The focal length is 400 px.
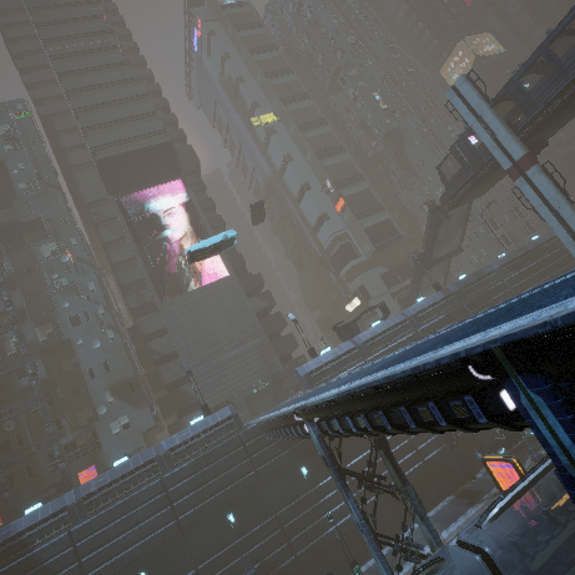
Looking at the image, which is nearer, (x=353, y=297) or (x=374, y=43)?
(x=353, y=297)

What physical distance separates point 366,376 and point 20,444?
128ft

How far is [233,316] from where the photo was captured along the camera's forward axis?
1770 inches

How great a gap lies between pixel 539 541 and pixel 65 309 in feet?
143

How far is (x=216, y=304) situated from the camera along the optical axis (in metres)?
45.0

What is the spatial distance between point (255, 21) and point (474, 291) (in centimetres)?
6313

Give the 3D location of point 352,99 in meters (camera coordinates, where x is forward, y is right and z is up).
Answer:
(71.03, 11.89, 34.59)

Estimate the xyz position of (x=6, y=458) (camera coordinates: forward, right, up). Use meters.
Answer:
(35.73, -24.53, -14.80)

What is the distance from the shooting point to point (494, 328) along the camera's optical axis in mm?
7052

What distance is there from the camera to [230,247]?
1298 inches

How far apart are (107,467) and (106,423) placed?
392 cm

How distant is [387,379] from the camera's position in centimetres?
912

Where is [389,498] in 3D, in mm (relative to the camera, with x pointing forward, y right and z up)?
(31160, 7743, -15790)

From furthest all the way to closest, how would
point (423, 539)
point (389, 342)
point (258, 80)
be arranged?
point (258, 80)
point (389, 342)
point (423, 539)

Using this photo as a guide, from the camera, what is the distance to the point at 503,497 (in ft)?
54.1

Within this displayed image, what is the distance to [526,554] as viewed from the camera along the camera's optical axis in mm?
15162

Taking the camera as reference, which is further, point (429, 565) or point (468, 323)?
point (429, 565)

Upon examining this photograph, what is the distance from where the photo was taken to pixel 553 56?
2534 cm

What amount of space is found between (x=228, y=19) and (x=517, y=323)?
8195 cm

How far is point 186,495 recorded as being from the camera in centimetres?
2852

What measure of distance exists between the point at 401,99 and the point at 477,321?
6860 centimetres

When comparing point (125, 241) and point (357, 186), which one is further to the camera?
point (357, 186)

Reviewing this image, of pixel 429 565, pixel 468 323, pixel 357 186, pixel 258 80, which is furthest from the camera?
pixel 258 80
